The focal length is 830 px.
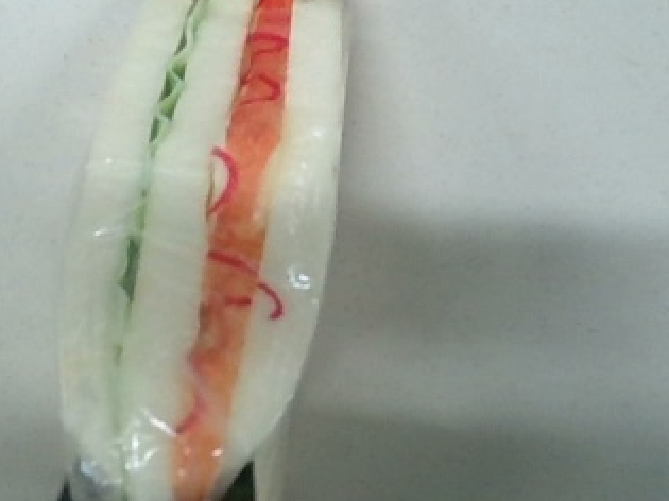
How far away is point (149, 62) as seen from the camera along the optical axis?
175 millimetres

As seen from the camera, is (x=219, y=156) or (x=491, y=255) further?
(x=491, y=255)

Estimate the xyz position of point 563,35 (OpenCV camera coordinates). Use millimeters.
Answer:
(56, -54, 211)

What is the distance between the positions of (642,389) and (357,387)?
2.94 inches

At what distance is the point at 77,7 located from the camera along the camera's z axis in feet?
0.667

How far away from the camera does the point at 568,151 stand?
217 mm

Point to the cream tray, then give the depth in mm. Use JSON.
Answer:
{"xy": [610, 18], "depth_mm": 211}

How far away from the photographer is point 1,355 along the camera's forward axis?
22.0 centimetres

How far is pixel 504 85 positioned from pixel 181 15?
8.3 centimetres

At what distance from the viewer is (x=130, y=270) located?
14.9cm

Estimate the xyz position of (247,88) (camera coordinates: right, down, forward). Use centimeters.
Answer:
(-1.8, -3.4, 16.9)

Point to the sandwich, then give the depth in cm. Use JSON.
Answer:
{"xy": [207, 249], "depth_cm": 15.0}

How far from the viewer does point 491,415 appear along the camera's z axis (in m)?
0.230

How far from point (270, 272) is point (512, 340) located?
0.098 metres

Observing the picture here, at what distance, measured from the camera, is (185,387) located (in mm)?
139

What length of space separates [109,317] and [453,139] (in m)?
0.107

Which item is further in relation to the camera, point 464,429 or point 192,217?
point 464,429

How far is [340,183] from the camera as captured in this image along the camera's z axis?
21.6cm

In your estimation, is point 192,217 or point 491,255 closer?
point 192,217
